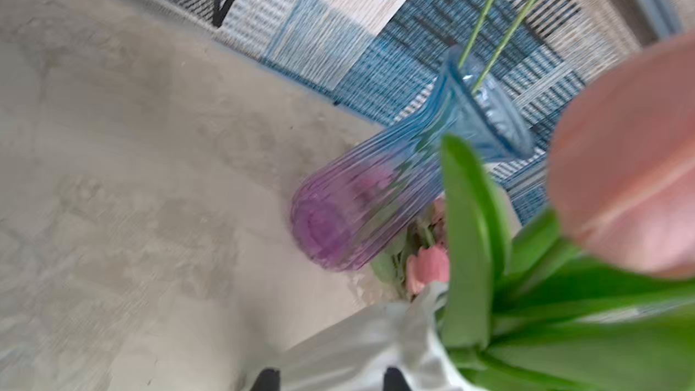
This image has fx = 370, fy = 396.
| fingertip approach offset of the salmon-pink tulip located at 427,264 (centimetres) | 27.7 |
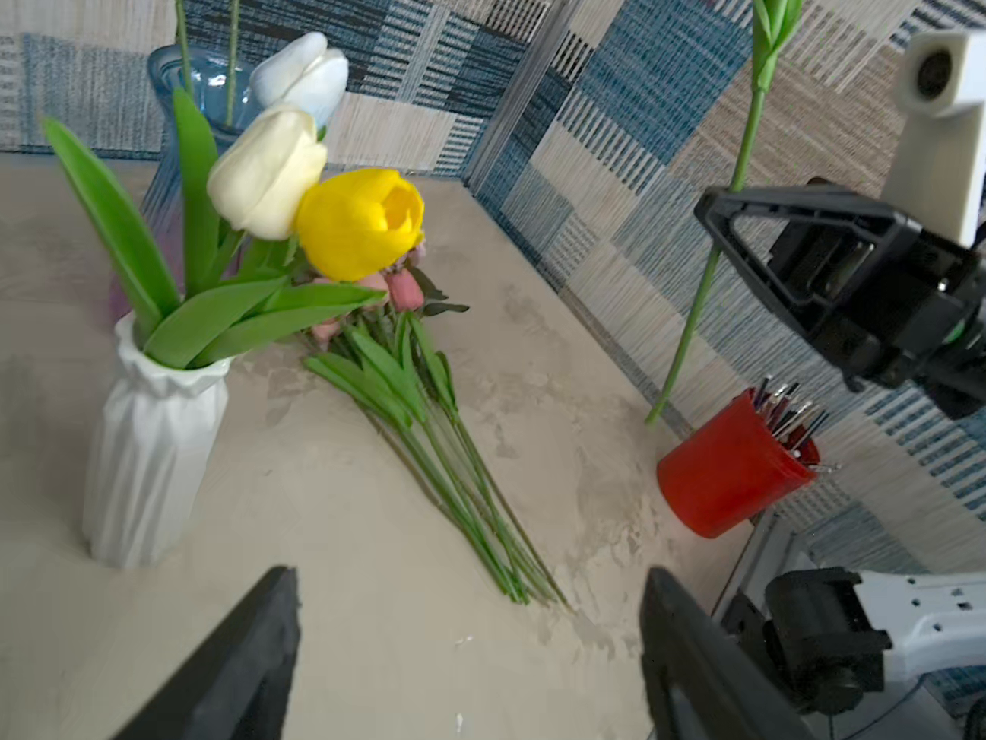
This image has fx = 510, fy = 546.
| fingertip approach offset of the stem located at 662,398 (centimetres) | 31.0 |
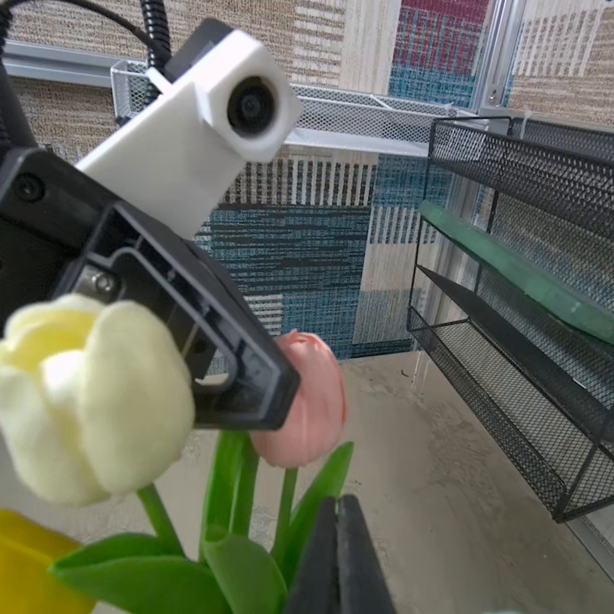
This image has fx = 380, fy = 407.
| fingertip approach offset of the small pink tulip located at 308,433 (centimetres) | 2.2 |
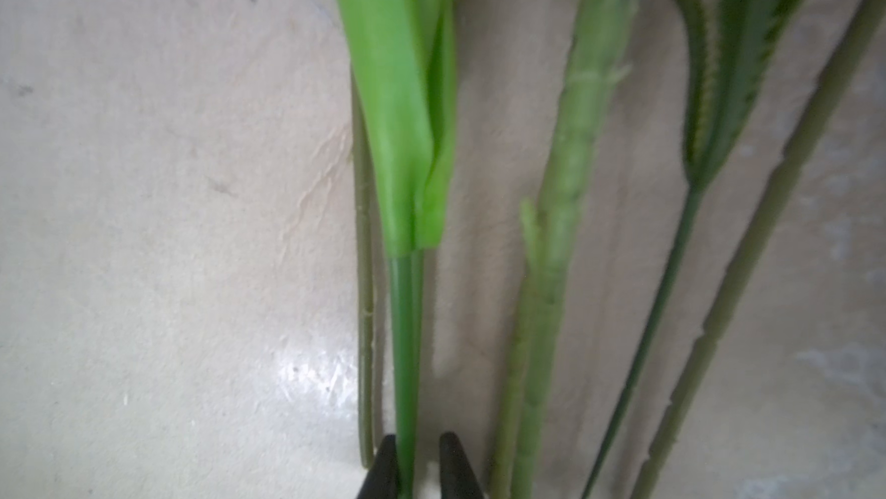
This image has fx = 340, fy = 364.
| fingertip approach offset of the long green stem located at 773,204 (centimetres) | 1.7 |
